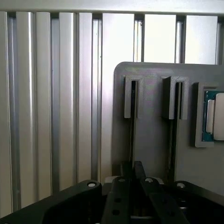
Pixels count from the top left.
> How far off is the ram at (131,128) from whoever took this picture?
roughly 16.6 cm
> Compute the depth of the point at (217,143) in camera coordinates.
roughly 17.0 cm
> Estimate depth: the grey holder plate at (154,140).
roughly 17.1 cm
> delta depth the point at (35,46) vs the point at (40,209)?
roughly 9.7 cm
